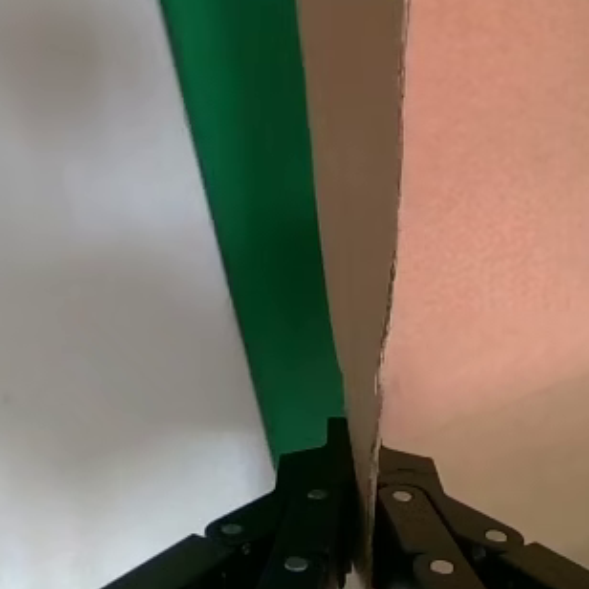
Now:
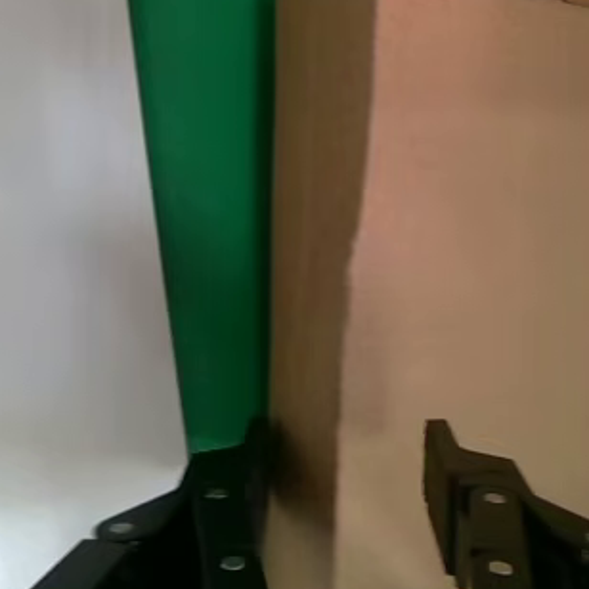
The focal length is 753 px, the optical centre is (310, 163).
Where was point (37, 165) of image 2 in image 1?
[117, 216]
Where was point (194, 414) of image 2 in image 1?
[272, 417]
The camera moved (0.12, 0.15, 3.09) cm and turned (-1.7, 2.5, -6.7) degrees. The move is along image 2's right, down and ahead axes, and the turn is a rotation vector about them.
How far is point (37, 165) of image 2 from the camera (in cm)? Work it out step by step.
Match in image 1: (117, 216)
Lens distortion: small
With the camera's turn undone = (117, 216) rotated by (1.7, -2.5, 6.7) degrees = (78, 169)
Disparity in x = 78 - 37 = 41 px
Pixels from centre = 78 - 310 = -232 px
Depth = (focal length * move right - pixels from centre * move ahead) / disparity = (753 * 0.12 - (-232) * 3.09) / 41 = (90.36 - (-716.88)) / 41 = 807.24 / 41 = 19.7 cm
